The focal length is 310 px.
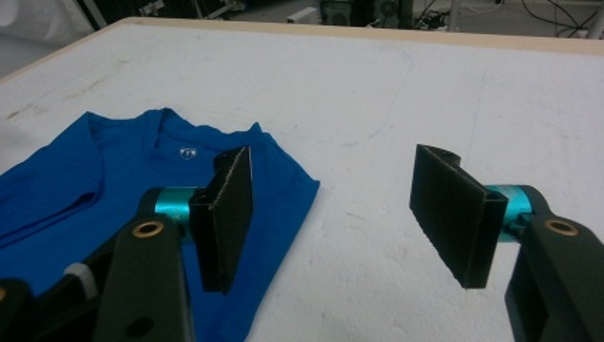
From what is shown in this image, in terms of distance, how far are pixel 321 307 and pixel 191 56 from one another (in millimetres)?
406

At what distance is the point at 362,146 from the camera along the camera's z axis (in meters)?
0.259

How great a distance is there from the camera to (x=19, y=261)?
0.747 ft

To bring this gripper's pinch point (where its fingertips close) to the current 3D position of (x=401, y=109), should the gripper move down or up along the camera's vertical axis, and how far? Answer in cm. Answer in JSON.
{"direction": "up", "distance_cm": 6.3}

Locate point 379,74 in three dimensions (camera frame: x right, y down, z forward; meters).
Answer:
(0.084, -0.103, 0.332)

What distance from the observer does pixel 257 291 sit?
179 mm

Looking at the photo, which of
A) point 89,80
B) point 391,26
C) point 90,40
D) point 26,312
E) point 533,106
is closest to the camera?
point 26,312

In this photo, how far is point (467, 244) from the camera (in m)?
0.077

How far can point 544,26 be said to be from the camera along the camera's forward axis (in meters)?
1.625

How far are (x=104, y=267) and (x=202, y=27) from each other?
1.812 feet

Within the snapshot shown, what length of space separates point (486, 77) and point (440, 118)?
0.082 metres

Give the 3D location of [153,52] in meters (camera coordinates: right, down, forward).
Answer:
(-0.236, -0.189, 0.490)

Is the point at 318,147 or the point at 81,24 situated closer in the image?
the point at 318,147

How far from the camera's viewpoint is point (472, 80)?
0.299 metres

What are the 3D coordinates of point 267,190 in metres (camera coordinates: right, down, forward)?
(-0.026, 0.015, 0.231)

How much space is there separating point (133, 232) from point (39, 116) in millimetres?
450

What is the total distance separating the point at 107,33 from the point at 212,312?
64.1 cm

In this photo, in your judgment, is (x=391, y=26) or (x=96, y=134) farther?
(x=391, y=26)

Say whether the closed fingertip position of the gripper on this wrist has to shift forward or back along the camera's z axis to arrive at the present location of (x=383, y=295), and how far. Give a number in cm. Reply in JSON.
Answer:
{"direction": "forward", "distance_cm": 5.9}

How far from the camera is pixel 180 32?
53.6cm

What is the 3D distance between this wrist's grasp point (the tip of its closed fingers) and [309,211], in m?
0.110

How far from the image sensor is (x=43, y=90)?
45.0 cm

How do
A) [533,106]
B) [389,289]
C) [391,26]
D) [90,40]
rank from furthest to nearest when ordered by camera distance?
[391,26], [90,40], [533,106], [389,289]

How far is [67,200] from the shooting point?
26.3cm

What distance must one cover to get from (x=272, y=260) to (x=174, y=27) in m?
0.527

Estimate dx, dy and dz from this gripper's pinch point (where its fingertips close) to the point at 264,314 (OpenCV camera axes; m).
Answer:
(-0.030, 0.075, 0.062)

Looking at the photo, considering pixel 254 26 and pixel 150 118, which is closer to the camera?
pixel 150 118
